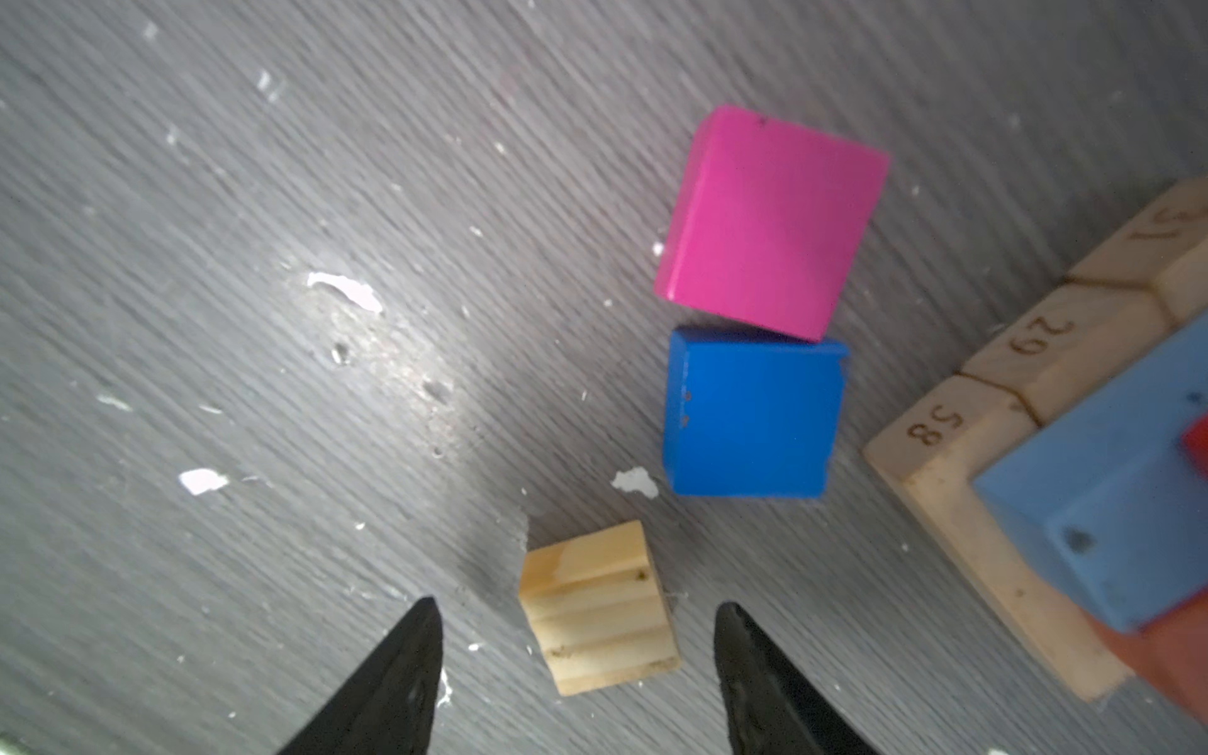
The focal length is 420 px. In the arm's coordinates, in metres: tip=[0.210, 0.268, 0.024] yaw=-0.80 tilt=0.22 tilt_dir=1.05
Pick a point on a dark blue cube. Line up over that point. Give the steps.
Dark blue cube: pixel (753, 413)
Spot straight below the gripper: (578, 620)
Offset right in the picture ≈ 0.033 m
Offset up in the picture ≈ 0.046 m
Picture right, in the arm's axes = (cos(yaw), sin(yaw)) = (cos(-0.80), sin(-0.80)) = (0.697, -0.717)
Picture up, in the arm's axes = (-sin(yaw), cos(yaw)) = (0.717, 0.697)
Move = offset right × picture right + offset up × picture up = 0.033 × (0.697, -0.717) + 0.046 × (0.717, 0.697) = (0.056, 0.008) m
New position = tip + move = (0.210, 0.268) + (0.056, 0.008) = (0.266, 0.276) m
Distance to move = √(0.056² + 0.008²) = 0.057 m
Lined up already (within 0.02 m)? 0.057 ≥ 0.02, so no
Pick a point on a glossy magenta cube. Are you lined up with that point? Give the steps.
Glossy magenta cube: pixel (772, 221)
Spot straight below the gripper: (578, 620)
Offset right in the picture ≈ 0.032 m
Offset up in the picture ≈ 0.078 m
Picture right, in the arm's axes = (cos(yaw), sin(yaw)) = (cos(-0.80), sin(-0.80)) = (0.697, -0.717)
Picture up, in the arm's axes = (-sin(yaw), cos(yaw)) = (0.717, 0.697)
Move = offset right × picture right + offset up × picture up = 0.032 × (0.697, -0.717) + 0.078 × (0.717, 0.697) = (0.078, 0.031) m
New position = tip + move = (0.210, 0.268) + (0.078, 0.031) = (0.288, 0.299) m
Distance to move = √(0.078² + 0.031²) = 0.084 m
Lined up (within 0.02 m)? 0.084 ≥ 0.02, so no
